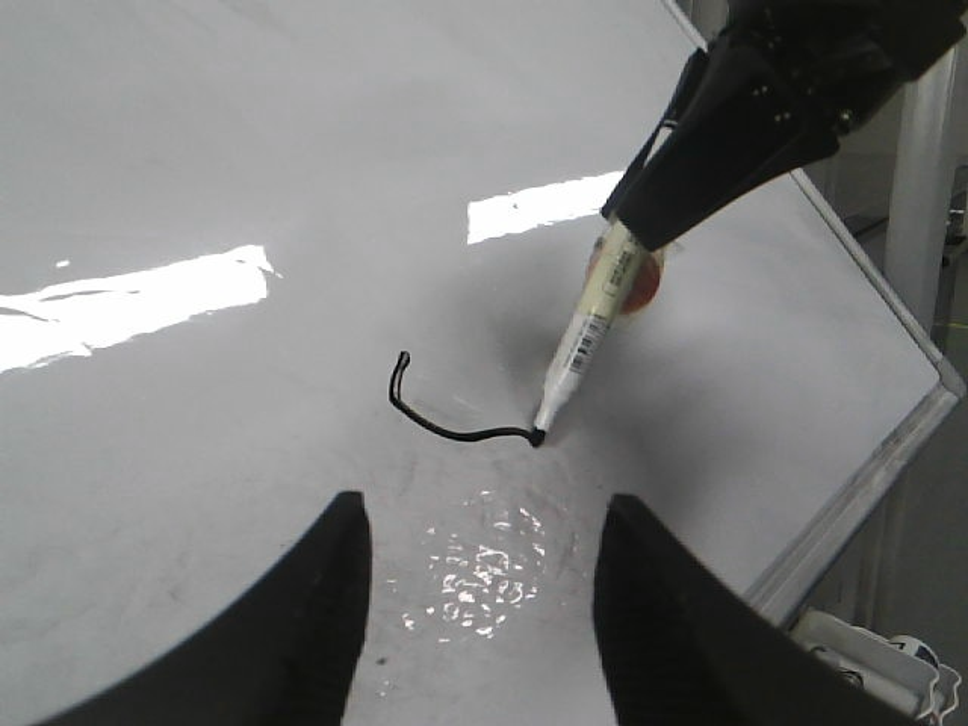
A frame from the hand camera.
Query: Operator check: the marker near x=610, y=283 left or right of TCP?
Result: right
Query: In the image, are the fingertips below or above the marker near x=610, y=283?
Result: In the image, the fingertips are below the marker near x=610, y=283.
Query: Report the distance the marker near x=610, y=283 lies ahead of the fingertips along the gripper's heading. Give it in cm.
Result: 17.0cm along the approach axis.
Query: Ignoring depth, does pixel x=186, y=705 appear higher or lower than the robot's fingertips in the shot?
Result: In the shot, pixel x=186, y=705 appears lower than the robot's fingertips.
